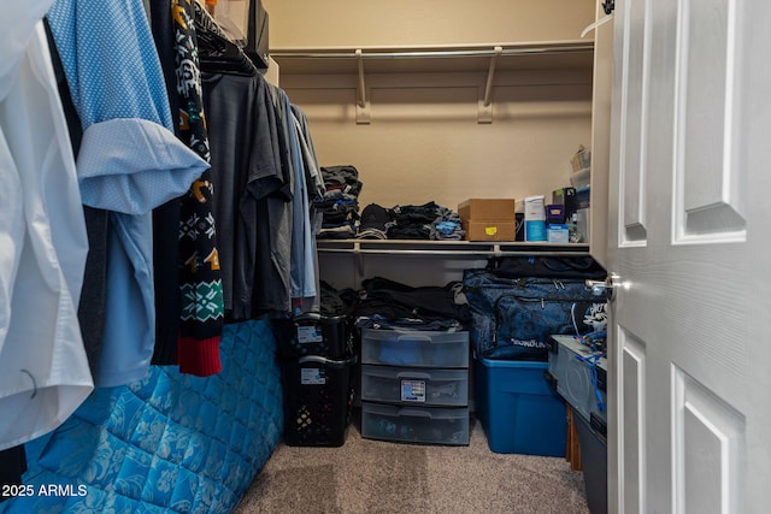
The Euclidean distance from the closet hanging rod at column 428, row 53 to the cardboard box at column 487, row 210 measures 0.88 m.
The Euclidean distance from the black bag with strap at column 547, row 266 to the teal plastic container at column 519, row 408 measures 0.75 m.
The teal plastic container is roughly 0.39 m across.
